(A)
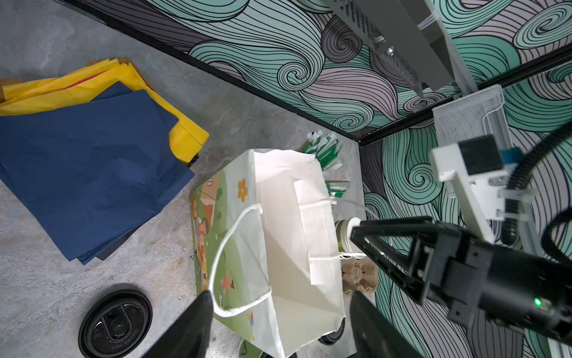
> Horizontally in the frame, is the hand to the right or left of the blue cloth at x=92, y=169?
right
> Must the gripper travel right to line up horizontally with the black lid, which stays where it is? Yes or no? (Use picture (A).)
no
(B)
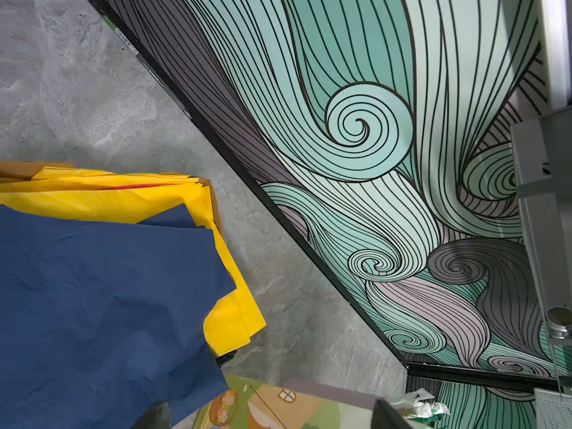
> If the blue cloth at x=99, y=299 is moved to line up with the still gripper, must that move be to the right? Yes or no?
yes
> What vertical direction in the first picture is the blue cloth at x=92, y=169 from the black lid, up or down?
up
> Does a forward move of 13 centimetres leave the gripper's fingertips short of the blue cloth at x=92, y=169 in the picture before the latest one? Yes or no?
yes
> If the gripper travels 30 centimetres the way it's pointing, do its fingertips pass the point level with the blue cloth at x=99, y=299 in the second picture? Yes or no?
yes
